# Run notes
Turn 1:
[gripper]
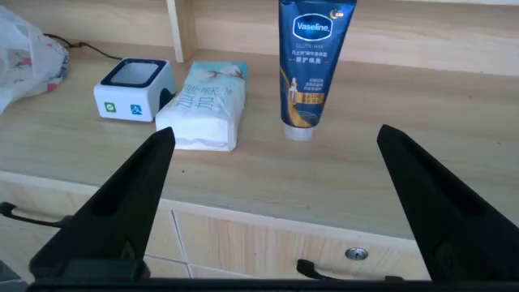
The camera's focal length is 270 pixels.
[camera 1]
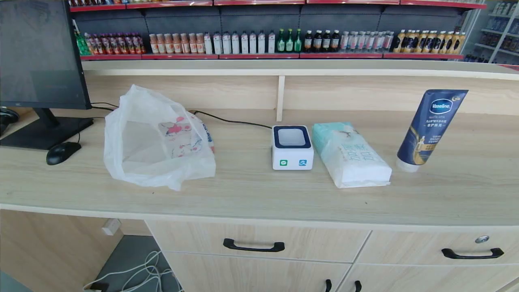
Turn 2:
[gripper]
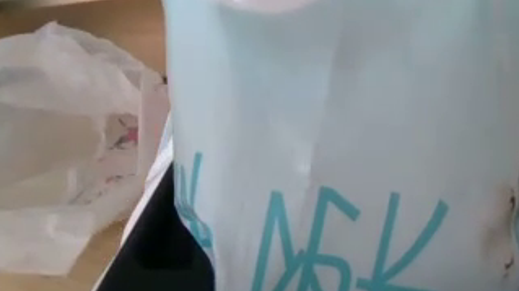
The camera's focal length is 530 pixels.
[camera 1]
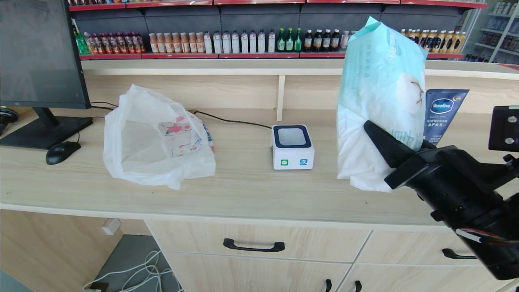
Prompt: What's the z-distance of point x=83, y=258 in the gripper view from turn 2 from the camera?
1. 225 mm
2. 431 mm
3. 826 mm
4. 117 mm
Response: 2.

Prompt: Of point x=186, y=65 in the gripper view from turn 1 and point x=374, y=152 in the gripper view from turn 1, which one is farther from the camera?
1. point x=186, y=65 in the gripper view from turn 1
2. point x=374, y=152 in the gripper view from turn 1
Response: 1.

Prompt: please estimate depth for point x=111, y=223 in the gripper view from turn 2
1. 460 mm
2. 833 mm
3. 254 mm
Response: 1.

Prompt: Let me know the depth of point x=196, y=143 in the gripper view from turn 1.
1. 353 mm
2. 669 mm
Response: 1.

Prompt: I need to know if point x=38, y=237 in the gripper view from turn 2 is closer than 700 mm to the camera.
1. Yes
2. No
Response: 1.

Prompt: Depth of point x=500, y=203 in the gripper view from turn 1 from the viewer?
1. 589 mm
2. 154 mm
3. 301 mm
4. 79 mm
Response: 3.

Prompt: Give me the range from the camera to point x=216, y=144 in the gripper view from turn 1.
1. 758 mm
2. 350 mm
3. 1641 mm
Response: 2.

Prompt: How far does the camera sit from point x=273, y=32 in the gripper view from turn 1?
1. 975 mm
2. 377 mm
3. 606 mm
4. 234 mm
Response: 3.

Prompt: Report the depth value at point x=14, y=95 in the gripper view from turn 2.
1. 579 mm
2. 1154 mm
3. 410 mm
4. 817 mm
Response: 1.

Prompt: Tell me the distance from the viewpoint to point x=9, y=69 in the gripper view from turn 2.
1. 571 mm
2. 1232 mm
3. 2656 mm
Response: 1.

